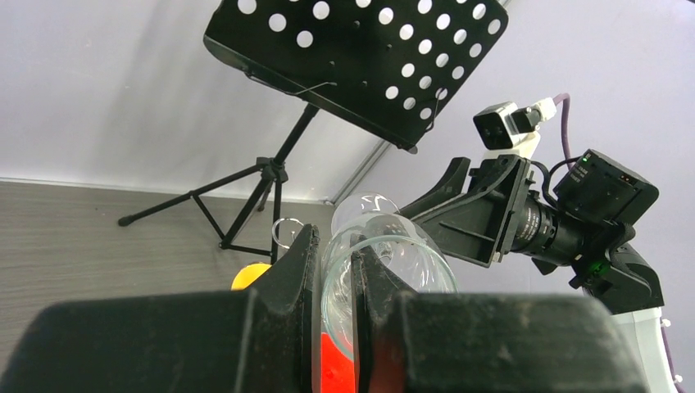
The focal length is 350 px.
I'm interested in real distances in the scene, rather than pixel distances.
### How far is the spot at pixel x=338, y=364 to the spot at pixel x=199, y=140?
Approximately 62.5 cm.

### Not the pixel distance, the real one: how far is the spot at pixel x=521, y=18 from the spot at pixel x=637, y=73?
29.7 cm or so.

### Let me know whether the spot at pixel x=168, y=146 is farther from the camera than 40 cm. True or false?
true

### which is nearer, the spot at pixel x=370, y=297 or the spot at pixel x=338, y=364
I'd say the spot at pixel x=370, y=297.

